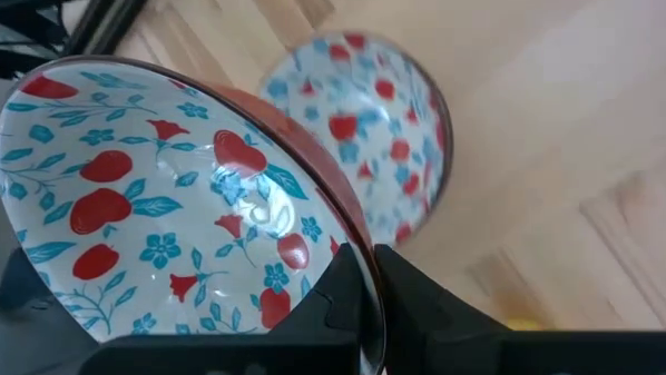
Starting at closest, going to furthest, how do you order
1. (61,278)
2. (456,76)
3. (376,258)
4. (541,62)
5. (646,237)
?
(376,258), (61,278), (541,62), (456,76), (646,237)

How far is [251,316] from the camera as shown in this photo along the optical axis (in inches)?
5.85

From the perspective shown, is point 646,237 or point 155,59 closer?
point 646,237

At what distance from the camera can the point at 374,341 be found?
0.087 meters

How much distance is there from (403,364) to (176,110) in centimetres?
10.6

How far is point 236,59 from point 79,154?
38.1 centimetres

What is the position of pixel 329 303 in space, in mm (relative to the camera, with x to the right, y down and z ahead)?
(-1, 22, 68)

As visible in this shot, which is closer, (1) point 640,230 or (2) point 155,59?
(1) point 640,230

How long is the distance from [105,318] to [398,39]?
0.227 m

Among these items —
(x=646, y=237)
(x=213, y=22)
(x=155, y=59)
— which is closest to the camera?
(x=646, y=237)

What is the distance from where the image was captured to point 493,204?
22.8 centimetres

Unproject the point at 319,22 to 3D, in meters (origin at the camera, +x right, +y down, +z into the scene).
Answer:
(-0.016, -0.193, 0.424)

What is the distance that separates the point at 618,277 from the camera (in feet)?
1.057

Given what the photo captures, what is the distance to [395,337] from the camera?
0.075m

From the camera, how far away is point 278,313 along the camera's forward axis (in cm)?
14.5

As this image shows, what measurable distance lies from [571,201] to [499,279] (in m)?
0.183

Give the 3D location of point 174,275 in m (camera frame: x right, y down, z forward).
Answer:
(-0.068, 0.038, 0.154)

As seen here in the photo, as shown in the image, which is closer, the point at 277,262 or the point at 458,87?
the point at 277,262

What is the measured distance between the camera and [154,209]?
0.150 meters

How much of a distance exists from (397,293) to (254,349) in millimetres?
44

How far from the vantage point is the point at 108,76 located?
0.336 feet

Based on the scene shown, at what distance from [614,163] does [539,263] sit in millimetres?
180

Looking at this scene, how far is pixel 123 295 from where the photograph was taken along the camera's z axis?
0.487ft
